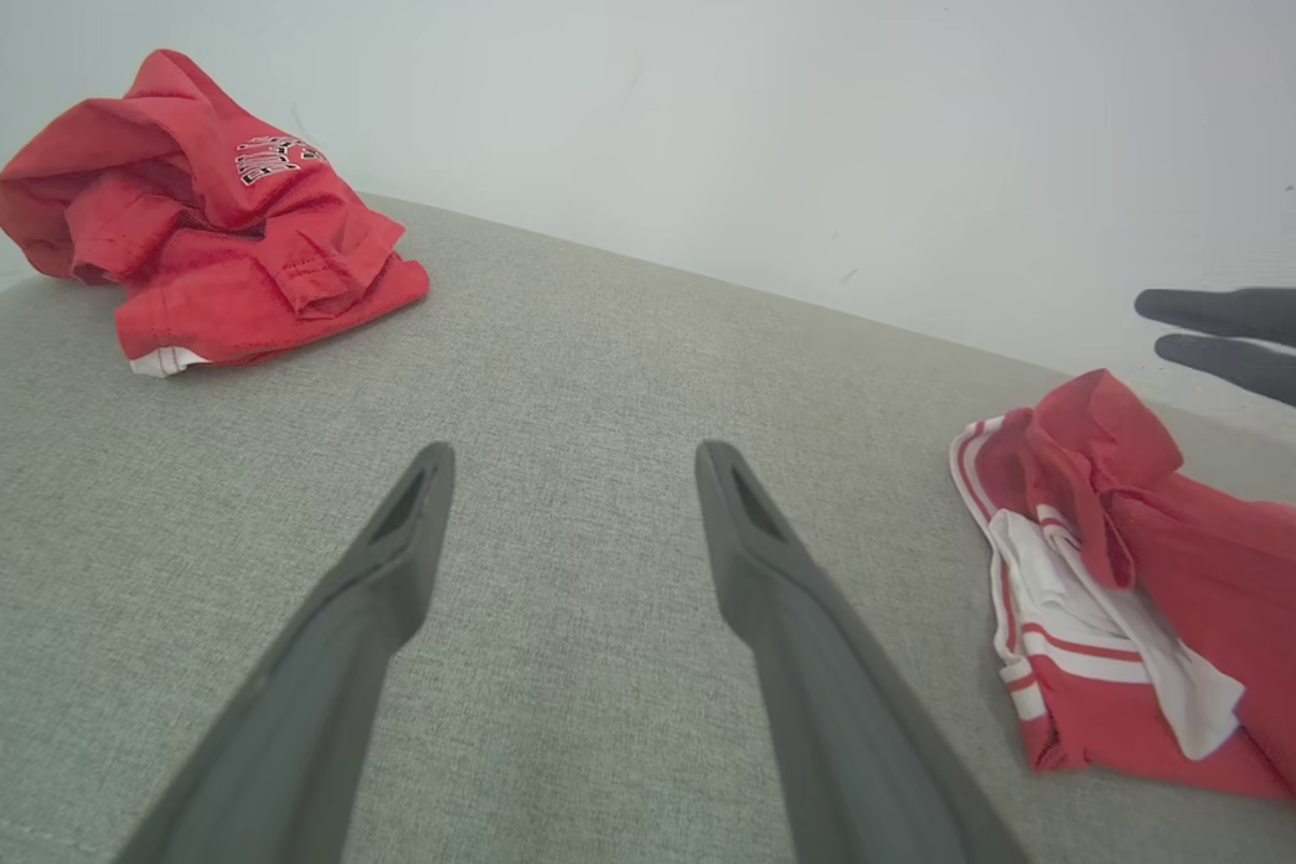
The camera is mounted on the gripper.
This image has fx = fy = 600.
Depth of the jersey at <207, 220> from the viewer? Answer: Approximately 27.7 cm.
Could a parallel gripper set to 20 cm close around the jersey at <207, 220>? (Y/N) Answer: Y
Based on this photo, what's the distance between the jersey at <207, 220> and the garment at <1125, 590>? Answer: Close to 43.0 cm.
